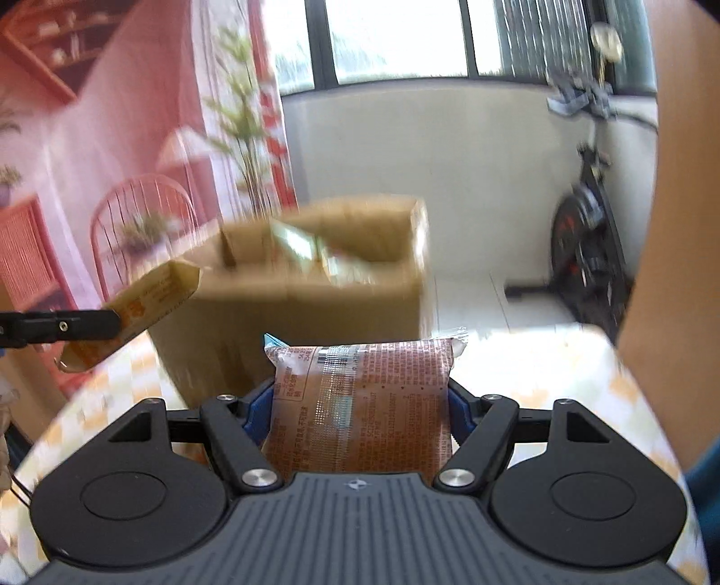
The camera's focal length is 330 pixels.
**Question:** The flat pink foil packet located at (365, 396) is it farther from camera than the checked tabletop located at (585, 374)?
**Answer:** No

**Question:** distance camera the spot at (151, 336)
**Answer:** It's roughly 323 mm from the lens.

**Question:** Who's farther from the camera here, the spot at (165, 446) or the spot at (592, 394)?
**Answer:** The spot at (592, 394) is the more distant one.

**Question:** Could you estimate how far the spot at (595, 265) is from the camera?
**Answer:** I'd say 813 mm.

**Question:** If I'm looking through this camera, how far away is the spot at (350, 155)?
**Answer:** Approximately 1564 mm.

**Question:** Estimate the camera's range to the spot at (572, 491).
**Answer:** That's 47 mm.

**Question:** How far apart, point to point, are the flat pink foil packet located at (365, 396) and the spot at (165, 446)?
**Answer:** Close to 74 mm.

